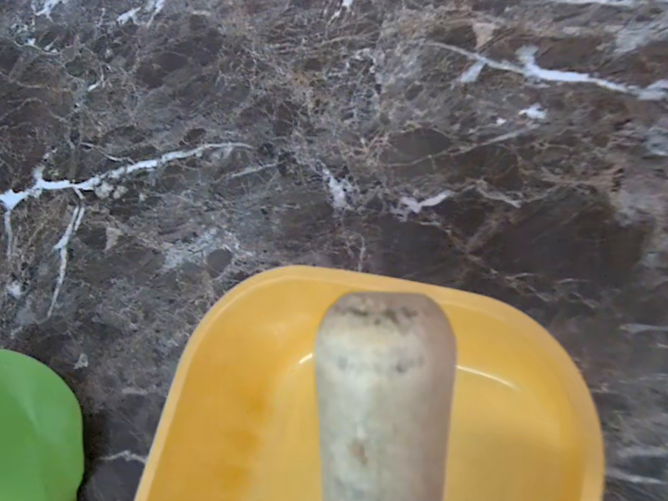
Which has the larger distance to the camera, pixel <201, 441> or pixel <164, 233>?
pixel <164, 233>
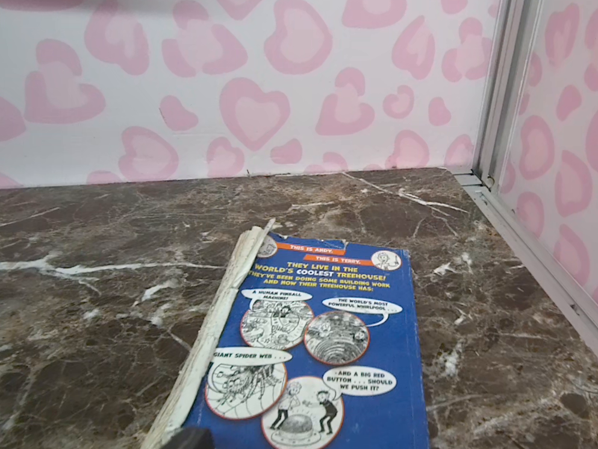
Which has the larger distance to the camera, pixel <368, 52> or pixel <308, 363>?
pixel <368, 52>
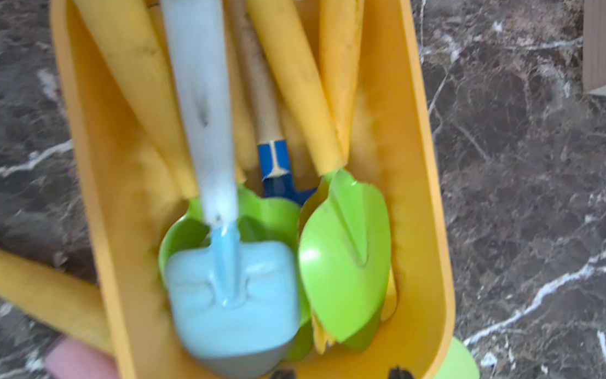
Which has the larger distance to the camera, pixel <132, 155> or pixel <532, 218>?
pixel <532, 218>
